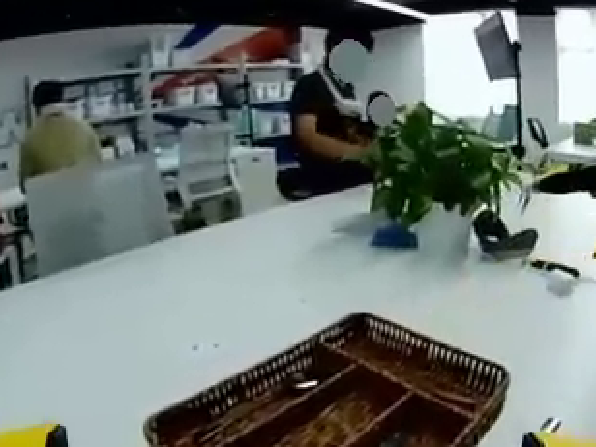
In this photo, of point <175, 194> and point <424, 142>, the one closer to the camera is point <424, 142>.
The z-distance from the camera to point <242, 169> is 3.1m.
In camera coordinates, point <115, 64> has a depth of 4.3m.
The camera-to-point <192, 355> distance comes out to 0.6m.
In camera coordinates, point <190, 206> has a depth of 2.9m.
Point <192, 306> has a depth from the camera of 0.7m.
